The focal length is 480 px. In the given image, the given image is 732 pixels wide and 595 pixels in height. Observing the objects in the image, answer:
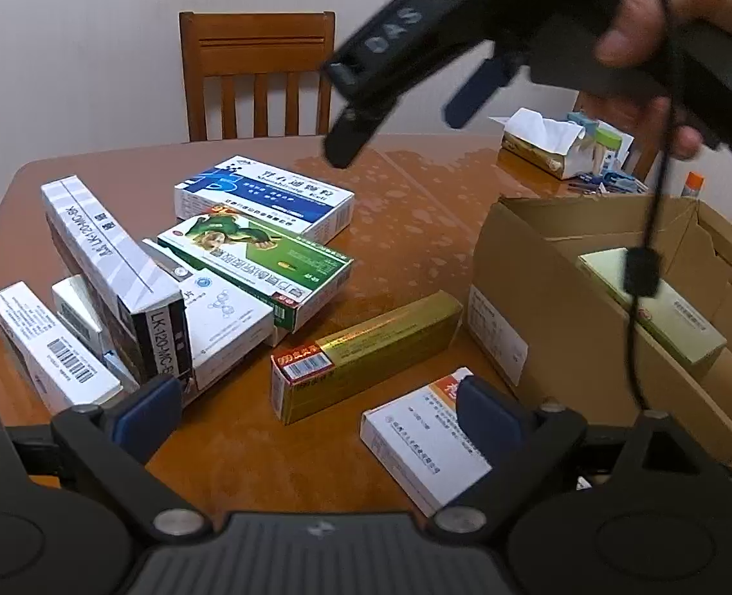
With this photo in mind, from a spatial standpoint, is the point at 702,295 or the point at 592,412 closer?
the point at 592,412

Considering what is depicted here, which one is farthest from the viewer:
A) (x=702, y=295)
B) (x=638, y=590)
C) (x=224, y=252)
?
(x=702, y=295)

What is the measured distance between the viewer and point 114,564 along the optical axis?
4.8cm

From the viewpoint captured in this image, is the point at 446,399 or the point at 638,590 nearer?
the point at 638,590

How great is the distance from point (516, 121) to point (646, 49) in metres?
0.624

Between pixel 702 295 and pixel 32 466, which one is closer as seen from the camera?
pixel 32 466

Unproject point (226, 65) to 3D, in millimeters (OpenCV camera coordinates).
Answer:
(-310, -523, 963)

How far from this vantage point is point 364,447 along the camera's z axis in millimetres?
270

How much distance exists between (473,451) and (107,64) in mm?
1111

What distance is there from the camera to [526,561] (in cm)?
5.3

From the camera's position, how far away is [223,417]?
0.883 ft

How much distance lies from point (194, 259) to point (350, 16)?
1.010 meters

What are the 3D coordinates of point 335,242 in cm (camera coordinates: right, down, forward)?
(-2.8, -5.0, 44.0)

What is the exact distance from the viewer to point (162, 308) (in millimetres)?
192

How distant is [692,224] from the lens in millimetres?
417

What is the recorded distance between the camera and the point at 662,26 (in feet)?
0.412

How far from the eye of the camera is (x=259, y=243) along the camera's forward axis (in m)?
0.340

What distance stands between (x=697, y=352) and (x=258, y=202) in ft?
1.243

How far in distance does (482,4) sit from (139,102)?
42.73 inches

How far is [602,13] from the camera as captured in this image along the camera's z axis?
14.9 centimetres

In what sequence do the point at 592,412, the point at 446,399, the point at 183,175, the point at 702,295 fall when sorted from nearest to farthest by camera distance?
1. the point at 592,412
2. the point at 446,399
3. the point at 702,295
4. the point at 183,175

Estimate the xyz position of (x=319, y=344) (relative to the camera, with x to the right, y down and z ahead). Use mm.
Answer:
(-27, 27, 277)

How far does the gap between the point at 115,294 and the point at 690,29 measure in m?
0.262
